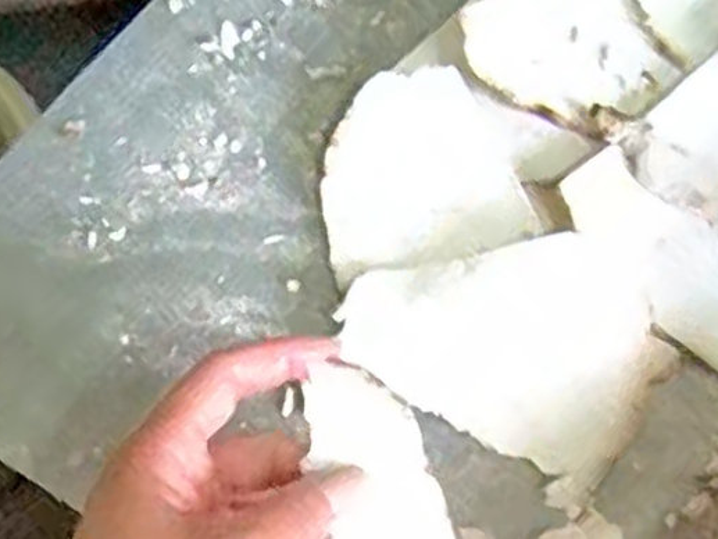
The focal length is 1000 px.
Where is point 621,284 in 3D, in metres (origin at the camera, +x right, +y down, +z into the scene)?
(0.108, 0.006, 0.408)

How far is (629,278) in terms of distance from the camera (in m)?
0.41

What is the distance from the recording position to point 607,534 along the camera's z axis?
14.75 inches

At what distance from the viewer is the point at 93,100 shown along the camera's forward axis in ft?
1.66

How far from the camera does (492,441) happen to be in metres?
0.40

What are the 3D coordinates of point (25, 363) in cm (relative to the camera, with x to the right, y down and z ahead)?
(-14.4, 4.1, 44.1)

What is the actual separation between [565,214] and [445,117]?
0.07 metres

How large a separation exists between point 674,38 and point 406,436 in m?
0.24

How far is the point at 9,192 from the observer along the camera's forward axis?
48.6 centimetres

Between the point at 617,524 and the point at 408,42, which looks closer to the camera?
the point at 617,524

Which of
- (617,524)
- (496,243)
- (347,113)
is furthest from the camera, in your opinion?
(347,113)

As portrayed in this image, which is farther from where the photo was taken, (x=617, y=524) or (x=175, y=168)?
(x=175, y=168)

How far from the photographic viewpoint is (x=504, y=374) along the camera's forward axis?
40.8 centimetres

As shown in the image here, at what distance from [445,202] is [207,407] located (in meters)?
0.16

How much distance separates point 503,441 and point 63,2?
0.79 metres

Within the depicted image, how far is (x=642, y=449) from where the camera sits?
15.41 inches

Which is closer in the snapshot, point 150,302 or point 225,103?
point 150,302

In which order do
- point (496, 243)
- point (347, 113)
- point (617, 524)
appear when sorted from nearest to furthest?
point (617, 524)
point (496, 243)
point (347, 113)

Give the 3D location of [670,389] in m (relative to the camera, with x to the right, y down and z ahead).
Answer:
(0.126, 0.049, 0.402)

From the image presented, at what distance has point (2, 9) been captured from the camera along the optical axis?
1.00 metres

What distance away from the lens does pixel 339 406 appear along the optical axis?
0.34 meters

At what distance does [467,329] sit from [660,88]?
0.15 m

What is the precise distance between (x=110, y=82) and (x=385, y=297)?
0.19 metres
